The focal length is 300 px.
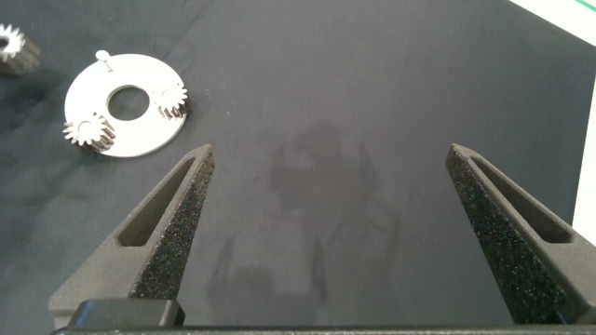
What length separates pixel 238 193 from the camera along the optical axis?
36.6 centimetres

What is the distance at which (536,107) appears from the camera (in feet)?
1.56

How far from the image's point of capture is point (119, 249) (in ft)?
0.25

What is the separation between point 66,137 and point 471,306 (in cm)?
50.7

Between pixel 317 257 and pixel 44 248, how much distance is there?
0.966 feet

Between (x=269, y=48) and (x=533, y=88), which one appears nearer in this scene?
(x=269, y=48)

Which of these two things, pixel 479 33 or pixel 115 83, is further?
pixel 479 33

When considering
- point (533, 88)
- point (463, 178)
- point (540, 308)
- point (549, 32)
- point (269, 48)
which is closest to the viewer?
point (540, 308)

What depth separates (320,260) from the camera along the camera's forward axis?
359mm

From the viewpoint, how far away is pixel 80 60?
15.08 inches

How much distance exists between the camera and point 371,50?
458mm

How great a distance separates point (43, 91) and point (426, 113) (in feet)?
1.64

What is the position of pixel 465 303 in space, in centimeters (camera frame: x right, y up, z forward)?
(20.1, -16.8, 37.0)

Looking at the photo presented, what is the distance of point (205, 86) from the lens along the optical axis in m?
0.40

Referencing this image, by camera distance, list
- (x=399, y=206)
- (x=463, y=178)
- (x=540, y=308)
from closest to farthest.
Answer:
(x=540, y=308)
(x=463, y=178)
(x=399, y=206)

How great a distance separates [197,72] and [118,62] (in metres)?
0.10

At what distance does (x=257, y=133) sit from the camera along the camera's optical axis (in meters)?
0.39

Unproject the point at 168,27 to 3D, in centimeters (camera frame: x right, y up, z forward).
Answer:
(-18.6, 19.5, 41.6)

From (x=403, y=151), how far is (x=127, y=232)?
386mm

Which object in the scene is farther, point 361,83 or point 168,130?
point 361,83

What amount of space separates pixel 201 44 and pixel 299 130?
0.18 m

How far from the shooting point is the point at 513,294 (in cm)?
8.5

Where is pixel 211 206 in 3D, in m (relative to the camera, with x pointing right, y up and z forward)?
(-0.107, -0.045, 0.357)
